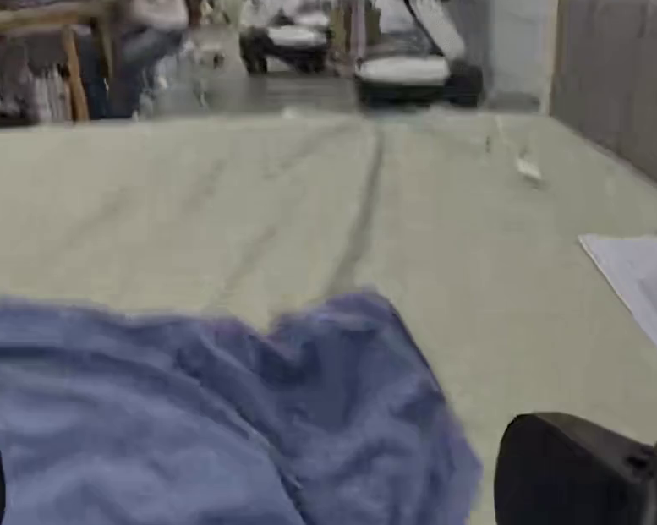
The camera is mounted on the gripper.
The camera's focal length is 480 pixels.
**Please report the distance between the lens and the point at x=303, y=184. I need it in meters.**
approx. 0.745 m

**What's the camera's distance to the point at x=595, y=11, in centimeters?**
approx. 86.0 cm

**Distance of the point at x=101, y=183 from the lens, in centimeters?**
approx. 73.2 cm

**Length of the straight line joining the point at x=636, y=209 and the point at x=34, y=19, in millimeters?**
approx. 1966 mm

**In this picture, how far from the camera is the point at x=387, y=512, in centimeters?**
approx. 29.9 cm

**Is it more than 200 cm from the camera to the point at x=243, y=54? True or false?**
true

